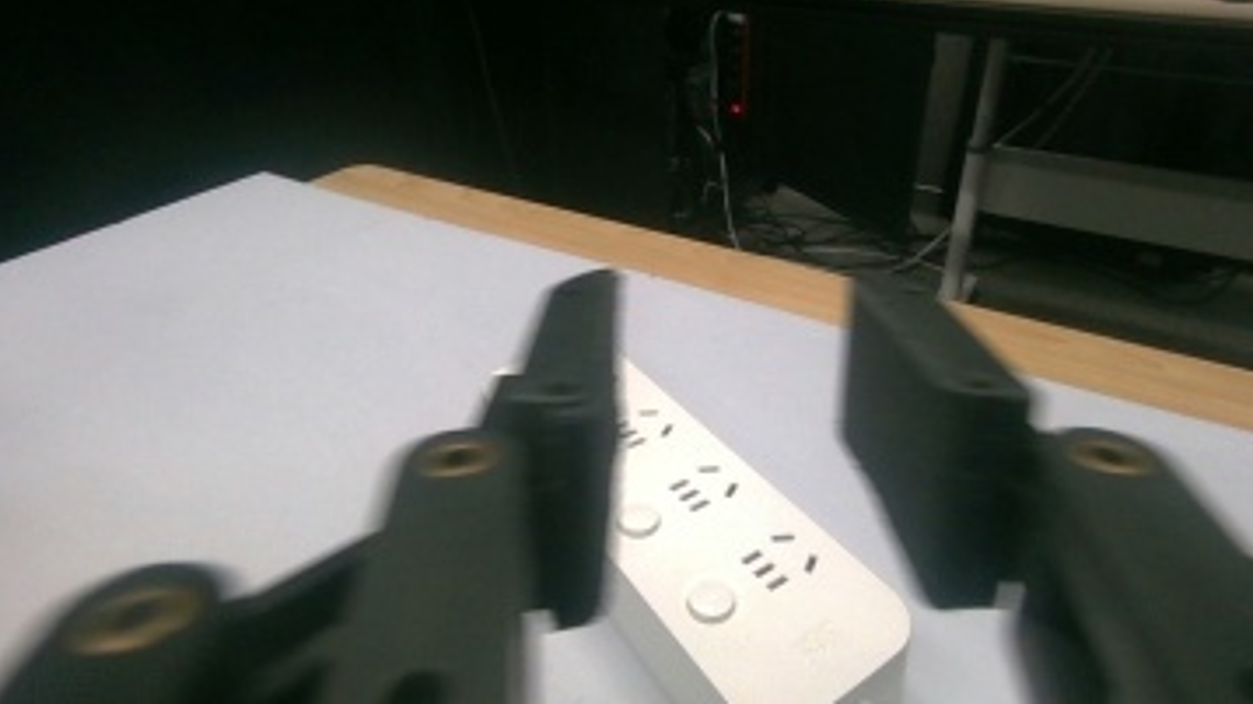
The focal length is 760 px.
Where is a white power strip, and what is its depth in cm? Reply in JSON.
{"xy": [757, 614], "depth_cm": 23.5}
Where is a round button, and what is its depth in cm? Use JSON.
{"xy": [708, 600], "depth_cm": 23.8}
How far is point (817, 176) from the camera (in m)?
2.15
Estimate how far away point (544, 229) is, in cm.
60.6
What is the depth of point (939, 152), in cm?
198.6
